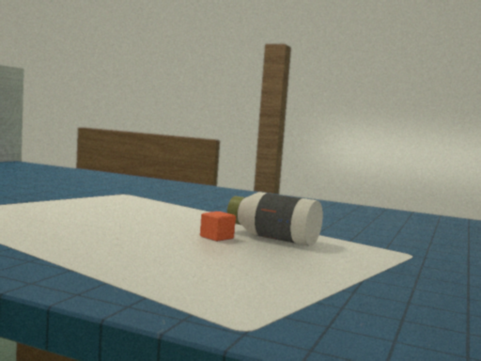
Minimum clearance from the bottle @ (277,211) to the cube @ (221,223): 1.3 cm
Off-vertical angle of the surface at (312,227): 0 deg
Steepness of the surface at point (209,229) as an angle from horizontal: 90 deg
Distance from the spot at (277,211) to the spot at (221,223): 5.7 cm
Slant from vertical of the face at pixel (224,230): 0 deg
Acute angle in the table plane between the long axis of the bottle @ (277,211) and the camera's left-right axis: 30 deg
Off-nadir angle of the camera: 84 deg
